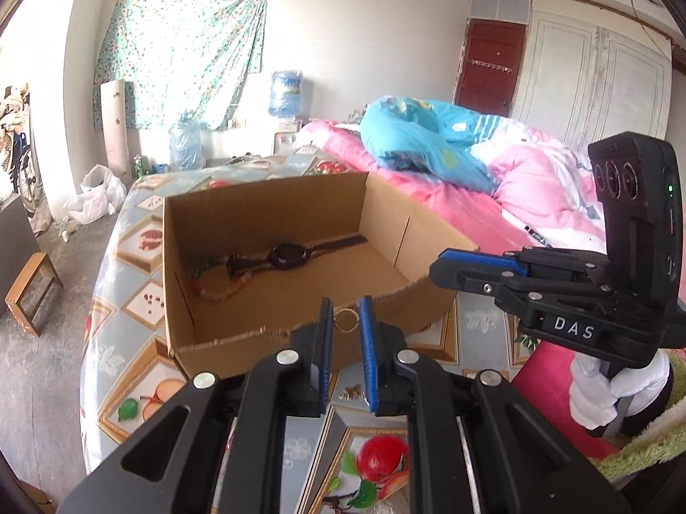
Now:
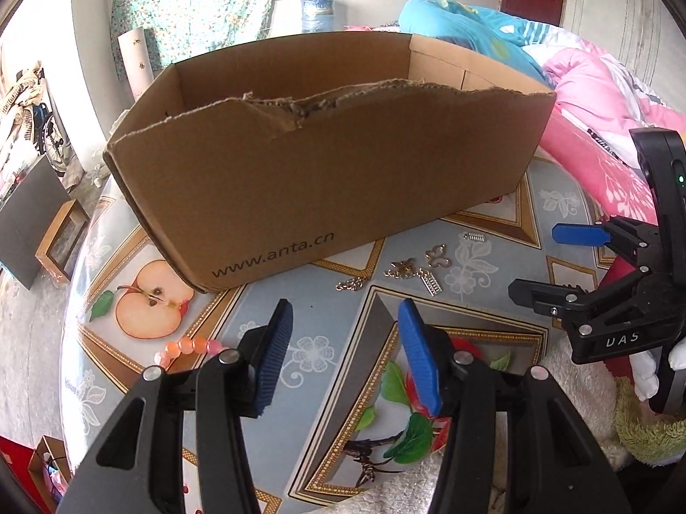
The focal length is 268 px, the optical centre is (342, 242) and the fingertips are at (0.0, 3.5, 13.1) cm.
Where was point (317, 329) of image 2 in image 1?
[298, 433]
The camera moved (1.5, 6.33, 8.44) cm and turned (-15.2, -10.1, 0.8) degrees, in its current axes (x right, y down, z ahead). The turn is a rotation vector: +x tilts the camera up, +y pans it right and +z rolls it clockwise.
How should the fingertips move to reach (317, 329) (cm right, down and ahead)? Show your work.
Match in image 1: (298, 433)
Lens distortion: too large to triangulate
Estimated depth ≈ 14.5 cm
Right of the camera ≈ -1.4 cm
Down from the camera ≈ 4.9 cm
From the fingertips = (right, down, depth) - fingertips = (-1.4, 4.9, 14.5) - (0.0, 3.5, 13.1) = (-1.4, 1.4, 1.4) cm
If I closed now, would that point be between the fingertips? maybe
